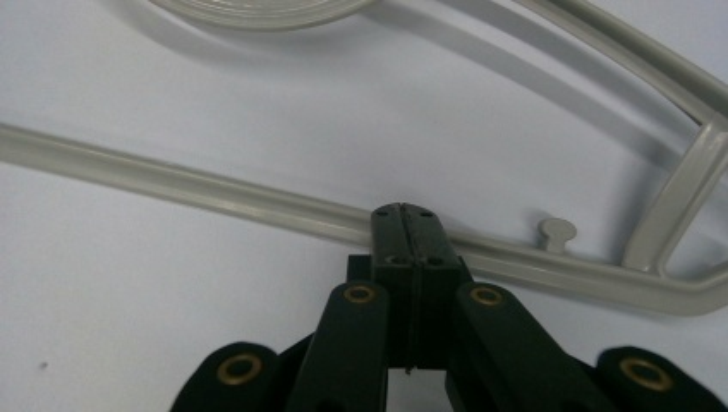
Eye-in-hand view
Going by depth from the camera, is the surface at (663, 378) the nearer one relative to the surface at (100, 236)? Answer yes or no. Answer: yes
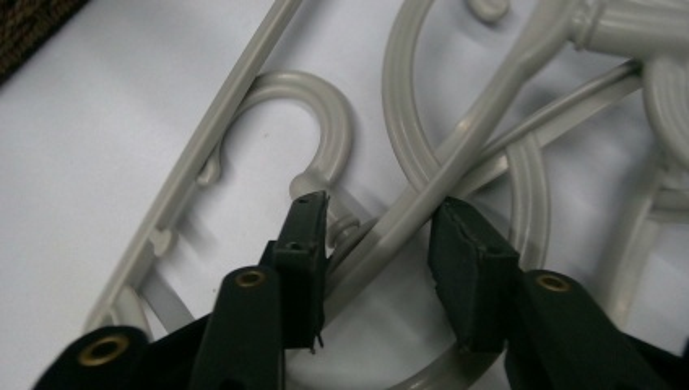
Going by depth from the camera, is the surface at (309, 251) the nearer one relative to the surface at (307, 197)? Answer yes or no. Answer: yes
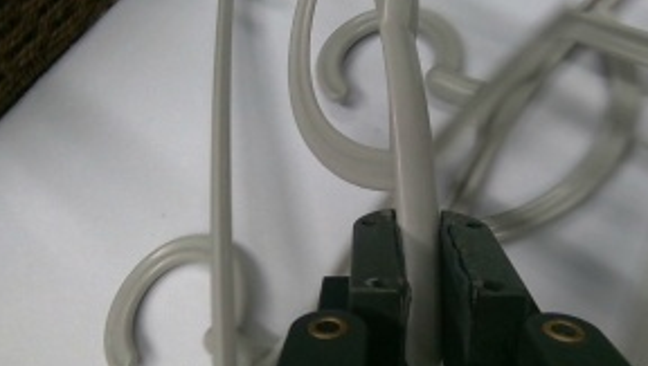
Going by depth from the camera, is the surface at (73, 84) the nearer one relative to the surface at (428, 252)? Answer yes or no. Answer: no
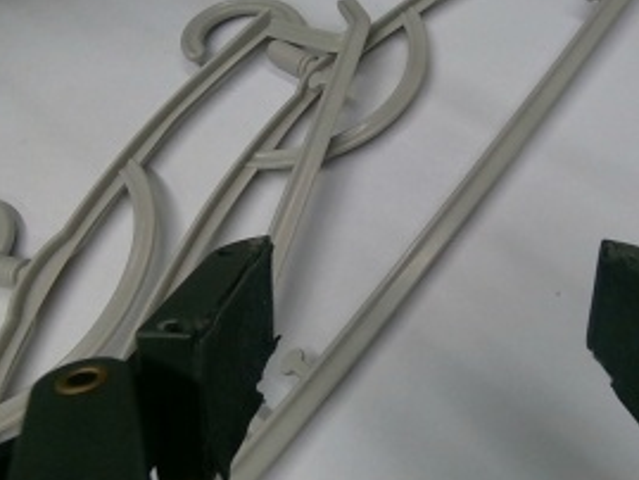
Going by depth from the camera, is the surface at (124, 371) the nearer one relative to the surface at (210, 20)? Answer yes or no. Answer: yes
